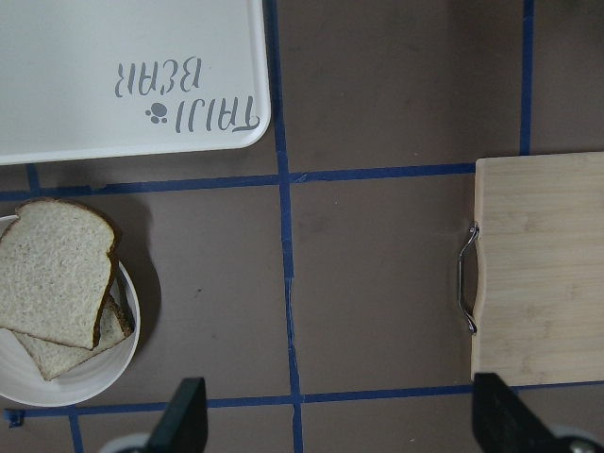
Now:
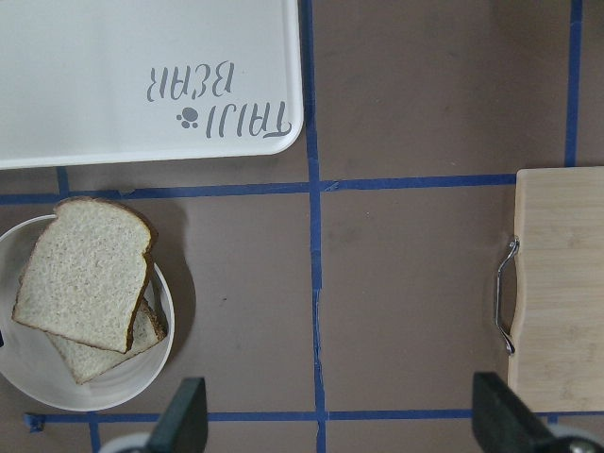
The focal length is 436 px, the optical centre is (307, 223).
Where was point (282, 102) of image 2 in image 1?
[250, 96]
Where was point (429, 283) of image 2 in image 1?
[396, 269]
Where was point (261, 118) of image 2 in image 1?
[230, 112]
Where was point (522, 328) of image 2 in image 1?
[483, 309]
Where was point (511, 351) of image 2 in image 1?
[473, 331]
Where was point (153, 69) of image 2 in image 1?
[120, 65]
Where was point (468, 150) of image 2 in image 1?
[430, 141]
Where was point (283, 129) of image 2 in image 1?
[251, 123]
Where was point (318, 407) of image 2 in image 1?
[293, 391]
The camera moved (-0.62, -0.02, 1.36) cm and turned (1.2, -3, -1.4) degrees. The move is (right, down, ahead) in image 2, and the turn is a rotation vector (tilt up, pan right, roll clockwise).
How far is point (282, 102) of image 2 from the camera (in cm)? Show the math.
Same point in image 1: (250, 96)
Lens distortion: small
Without the rotation = (250, 96) rotated by (-1.2, 3, 1.4) degrees = (276, 105)
Parallax in x = 276 - 282 = -6 px, too small to triangulate
Estimated depth ≈ 40.4 cm
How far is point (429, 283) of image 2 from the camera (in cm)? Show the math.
Same point in image 1: (396, 269)
Lens distortion: small
Without the rotation = (396, 269) rotated by (-1.2, 3, 1.4) degrees = (419, 281)
Parallax in x = 419 - 429 = -10 px
Pixels from centre = 419 - 307 = 112 px
Depth = (focal length * move right - pixels from centre * move ahead) / parallax = (436 * (-0.62) - 112 * 1.36) / (-10) = (-270.32 - 152.32) / (-10) = -422.64 / (-10) = 42.3 cm
